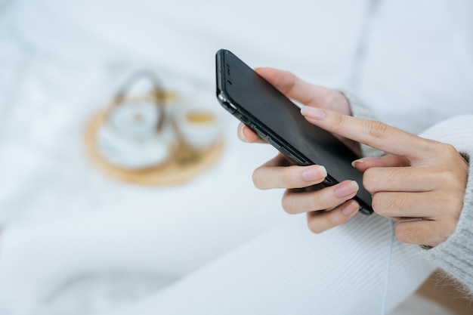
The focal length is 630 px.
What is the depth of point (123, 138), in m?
1.17
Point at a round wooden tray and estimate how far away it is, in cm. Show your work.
Location: (156, 174)
Endpoints: (85, 149), (212, 165)
Size in the image = sqrt((212 - 85)**2 + (165 - 149)**2) = 128 px
Real size ~ 24.8 cm
Distance = focal length * real size / size in the image = 630 * 24.8 / 128 = 122.1 cm
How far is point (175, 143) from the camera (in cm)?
125.3
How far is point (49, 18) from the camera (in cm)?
138.0
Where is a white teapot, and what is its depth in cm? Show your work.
Location: (137, 128)
Endpoints: (128, 169), (149, 72)
Size in the image = sqrt((149 - 128)**2 + (169 - 72)**2) = 99 px
Real size ~ 18.9 cm
Distance = focal length * real size / size in the image = 630 * 18.9 / 99 = 120.3 cm
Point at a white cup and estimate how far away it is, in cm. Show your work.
Location: (199, 125)
Endpoints: (187, 103), (211, 146)
Size in the image = sqrt((211 - 187)**2 + (146 - 103)**2) = 49 px
Real size ~ 9.5 cm
Distance = focal length * real size / size in the image = 630 * 9.5 / 49 = 122.1 cm
